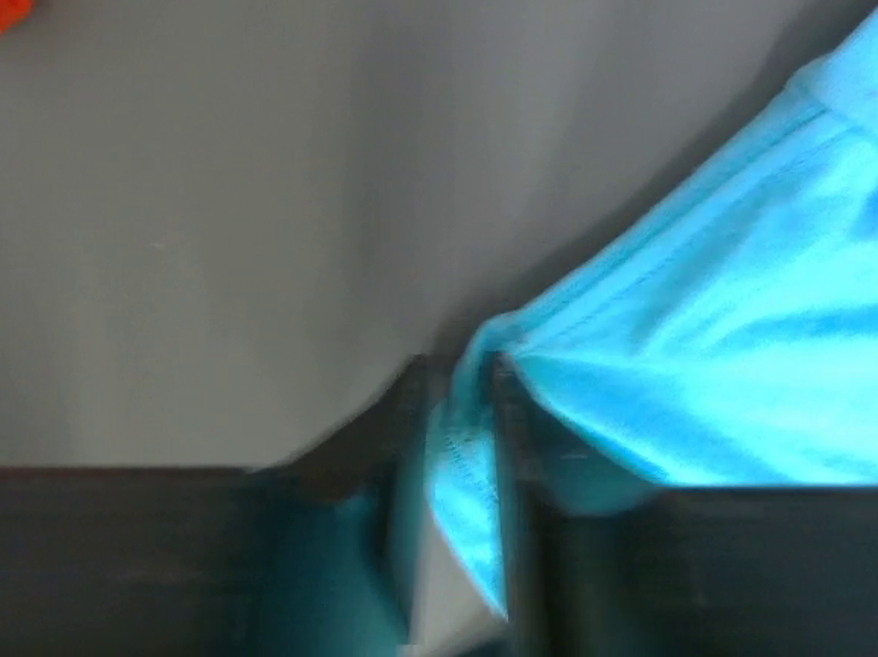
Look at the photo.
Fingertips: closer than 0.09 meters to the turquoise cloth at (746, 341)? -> Yes
